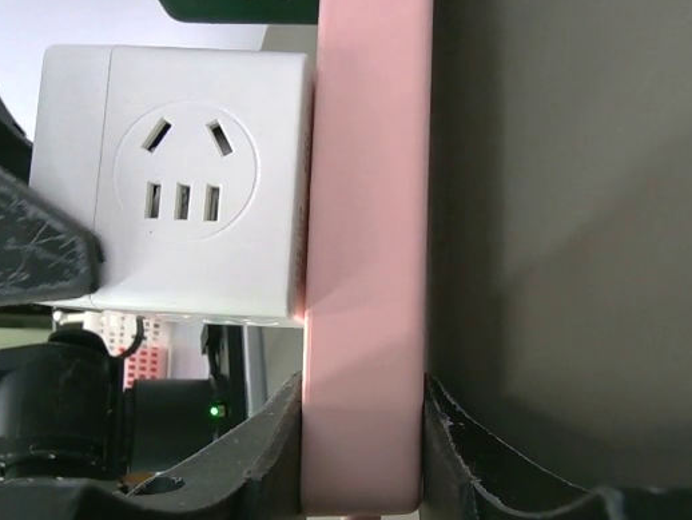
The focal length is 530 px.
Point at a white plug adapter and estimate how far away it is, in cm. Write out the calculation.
Position in the image: (173, 149)
Opposite edges: (31, 177), (305, 190)
Span in pixels = sqrt((305 - 31)^2 + (190 - 177)^2) = 274 px
Actual span: about 5.8 cm
Depth = focal length * actual span / span in pixels = 530 * 5.8 / 274 = 11.2 cm
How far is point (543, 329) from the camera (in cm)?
11.3
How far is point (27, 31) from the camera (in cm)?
42.2
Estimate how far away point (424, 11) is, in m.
0.117
